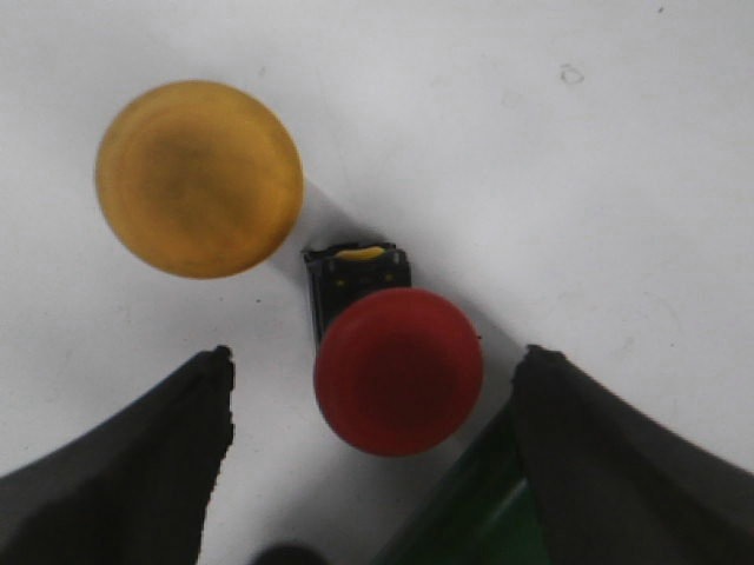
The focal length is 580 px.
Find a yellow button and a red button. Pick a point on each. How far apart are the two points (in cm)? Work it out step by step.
Yellow button: at (200, 175), depth: about 11.0 cm
Red button: at (398, 359), depth: about 12.7 cm
Difference in the image plane: about 5.4 cm
Depth difference = 12.7 - 11.0 = 1.7 cm
Total distance = sqrt(difference in the image plane^2 + depth difference^2) = sqrt(5.4^2 + 1.7^2) = 5.7 cm
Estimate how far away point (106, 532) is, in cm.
7.3
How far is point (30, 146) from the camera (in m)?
0.17
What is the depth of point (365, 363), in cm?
12.5
